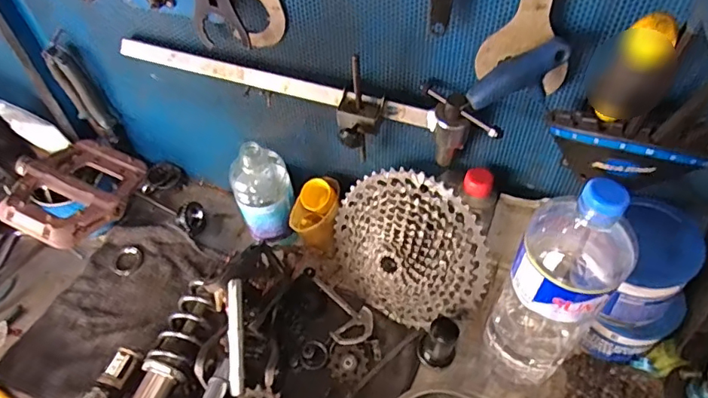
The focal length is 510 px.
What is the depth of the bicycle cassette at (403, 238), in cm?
59.8
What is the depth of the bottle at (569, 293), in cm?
49.6
